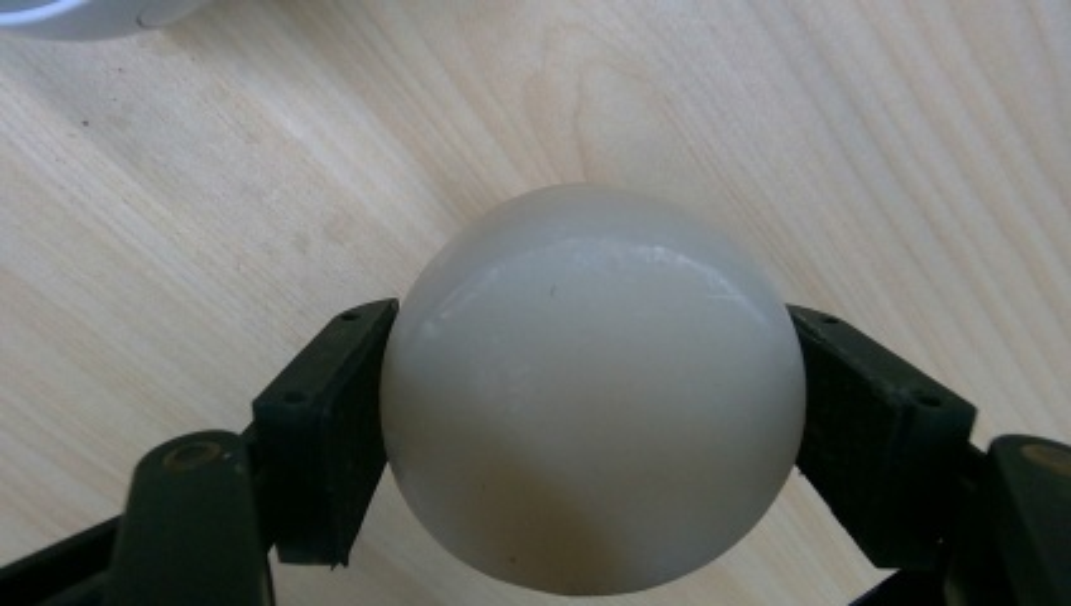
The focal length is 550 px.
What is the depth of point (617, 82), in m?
0.144
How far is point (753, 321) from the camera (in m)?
0.076
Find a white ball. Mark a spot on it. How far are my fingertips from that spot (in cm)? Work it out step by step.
Where the fingertips would meet: at (577, 344), depth ≈ 11.2 cm
White ball: at (592, 367), depth ≈ 7.5 cm
Forward = object depth − fingertip depth = 7.5 − 11.2 = -3.7 cm
Right of the fingertips ≈ -0.1 cm
Down from the fingertips ≈ 0.0 cm
Distance = √(forward² + right² + down²) = √((-3.7)² + (-0.1)² + 0.0²) = 3.7 cm
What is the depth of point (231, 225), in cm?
14.6
